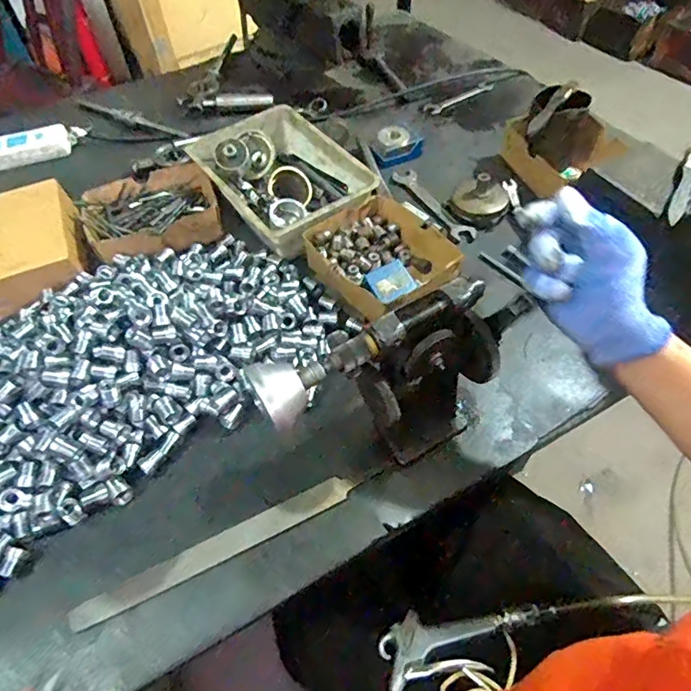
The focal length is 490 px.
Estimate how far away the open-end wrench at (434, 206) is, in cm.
72.0
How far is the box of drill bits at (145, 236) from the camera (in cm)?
68.8
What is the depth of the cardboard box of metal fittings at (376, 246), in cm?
61.8
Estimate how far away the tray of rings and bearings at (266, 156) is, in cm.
70.3
